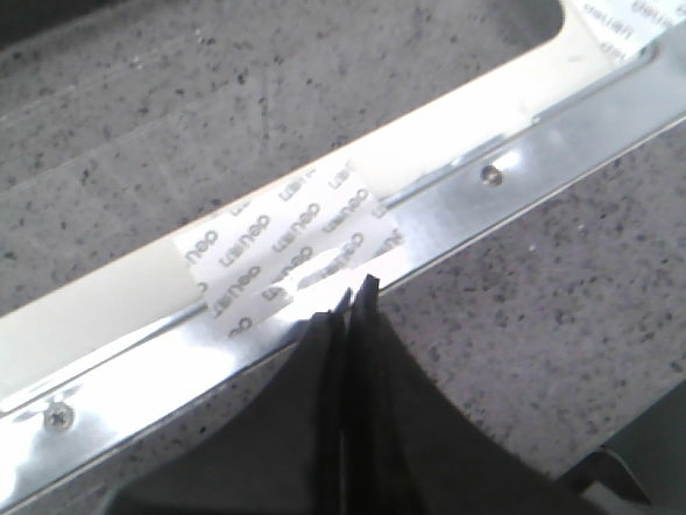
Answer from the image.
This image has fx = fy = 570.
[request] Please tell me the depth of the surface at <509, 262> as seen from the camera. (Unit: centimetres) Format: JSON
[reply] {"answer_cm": 18}
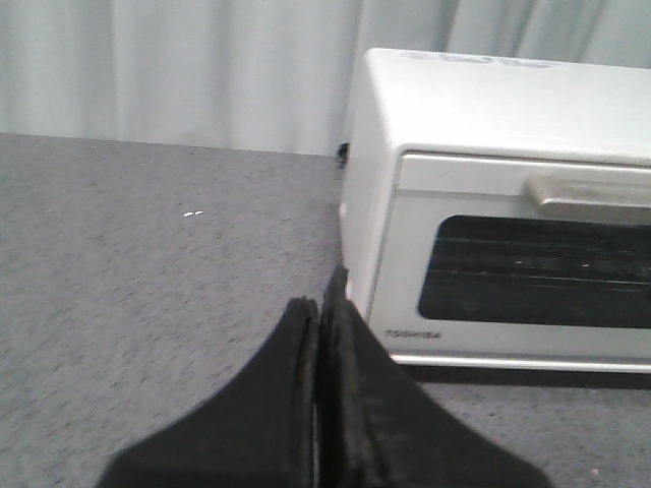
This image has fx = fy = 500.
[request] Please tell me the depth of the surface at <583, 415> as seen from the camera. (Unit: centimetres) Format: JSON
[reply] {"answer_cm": 38}
